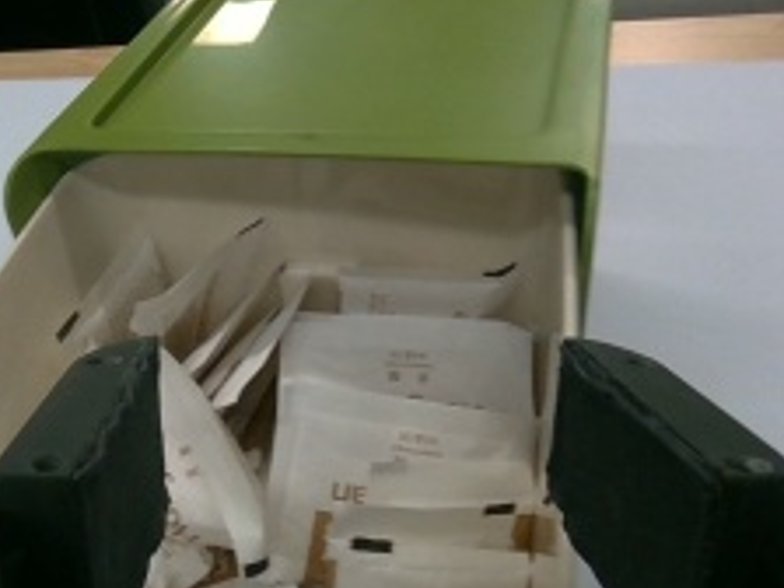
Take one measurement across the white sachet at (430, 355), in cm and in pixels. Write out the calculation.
Physical size: about 6.5 cm
Edges: (286, 336), (529, 369)
Size in the image = sqrt((529 - 286)^2 + (369 - 336)^2) = 245 px
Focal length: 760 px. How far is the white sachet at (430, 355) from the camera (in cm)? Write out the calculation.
Distance from the camera = focal length * physical size / size in the image = 760 * 6.5 / 245 = 20.2 cm
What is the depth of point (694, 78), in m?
0.388
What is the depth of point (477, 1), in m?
0.212
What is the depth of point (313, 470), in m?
0.177
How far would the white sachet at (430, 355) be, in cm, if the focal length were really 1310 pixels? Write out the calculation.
Distance from the camera = focal length * physical size / size in the image = 1310 * 6.5 / 245 = 34.8 cm
